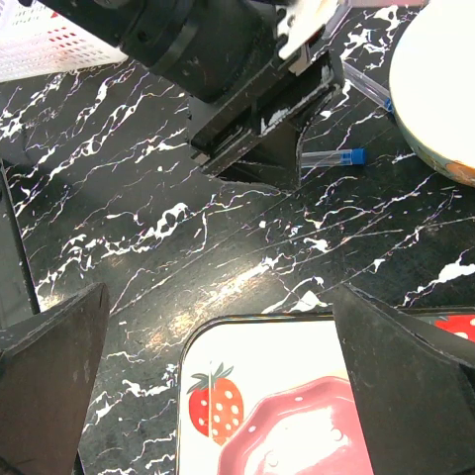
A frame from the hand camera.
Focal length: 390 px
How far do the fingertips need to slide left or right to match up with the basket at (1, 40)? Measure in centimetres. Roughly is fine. I'd say 24 cm left.
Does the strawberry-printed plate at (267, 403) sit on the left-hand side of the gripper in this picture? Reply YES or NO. NO
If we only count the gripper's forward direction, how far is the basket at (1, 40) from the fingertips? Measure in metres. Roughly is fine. 0.36 m from the fingertips.
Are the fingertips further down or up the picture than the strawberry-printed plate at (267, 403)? The fingertips are further up in the picture.
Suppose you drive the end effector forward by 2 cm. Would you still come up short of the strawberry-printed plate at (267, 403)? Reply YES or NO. NO
